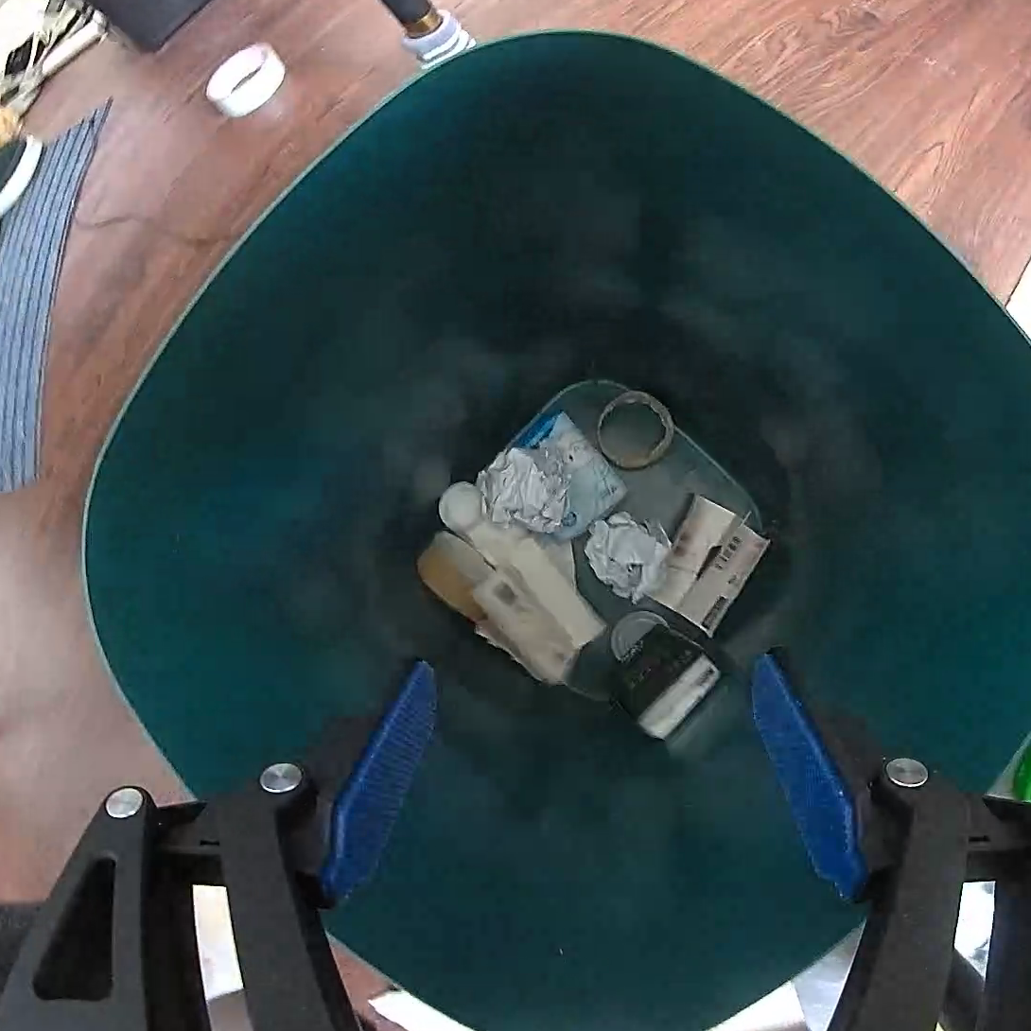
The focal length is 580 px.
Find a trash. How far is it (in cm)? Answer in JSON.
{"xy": [622, 549], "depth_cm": 34.9}
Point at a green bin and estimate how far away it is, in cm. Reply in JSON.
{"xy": [565, 207], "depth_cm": 19.3}
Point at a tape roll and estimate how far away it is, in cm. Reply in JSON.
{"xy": [244, 83], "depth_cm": 40.1}
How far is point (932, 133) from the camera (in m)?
0.394
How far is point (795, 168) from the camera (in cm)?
12.1
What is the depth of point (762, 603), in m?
0.356
